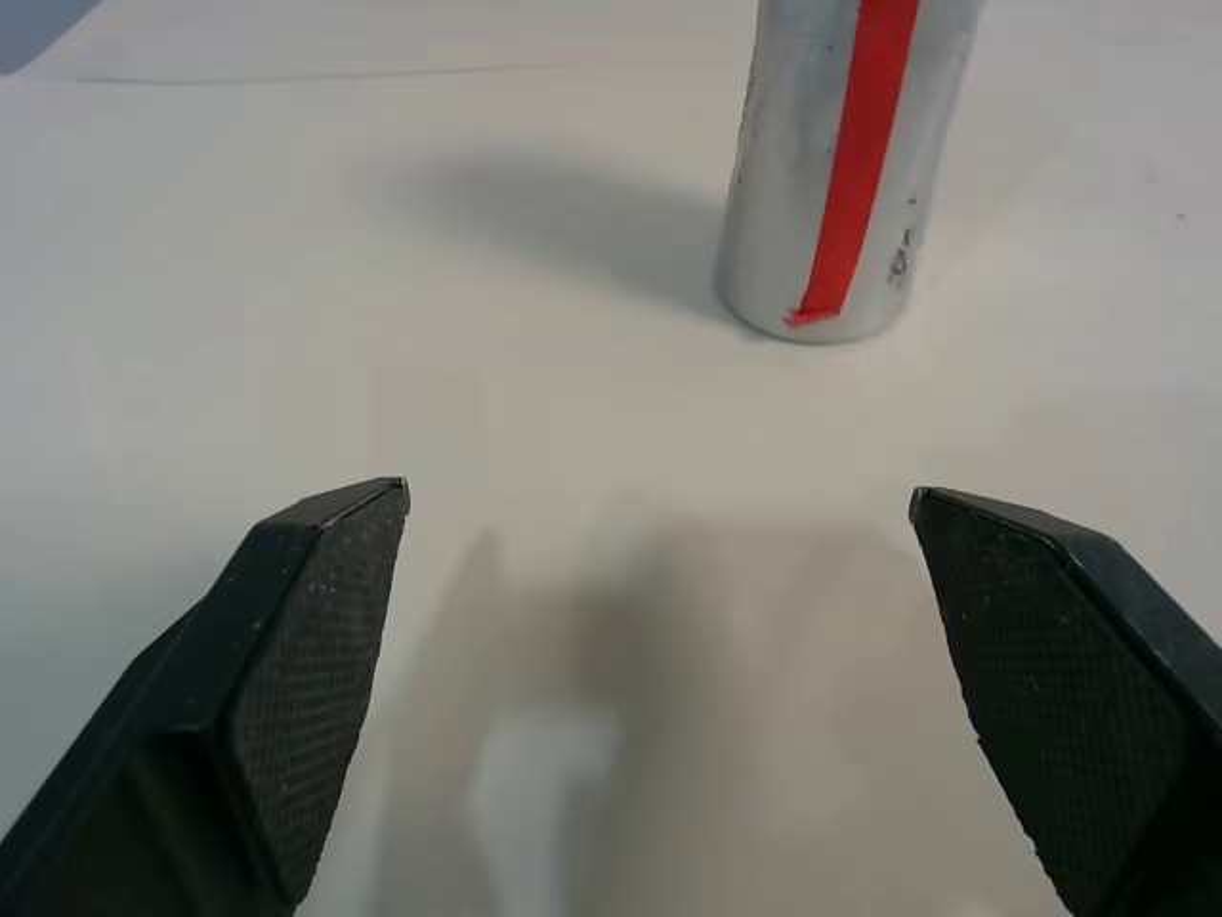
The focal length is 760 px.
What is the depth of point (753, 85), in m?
0.160
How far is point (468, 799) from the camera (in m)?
0.112
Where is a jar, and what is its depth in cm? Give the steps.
Pixel: (850, 161)
Endpoints: (740, 146), (932, 178)
Apparent span = sqrt((932 - 740)^2 + (178 - 146)^2) = 195 px
Physical span: about 4.2 cm
Depth = focal length * physical span / apparent span = 760 * 4.2 / 195 = 16.4 cm
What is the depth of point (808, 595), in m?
0.128
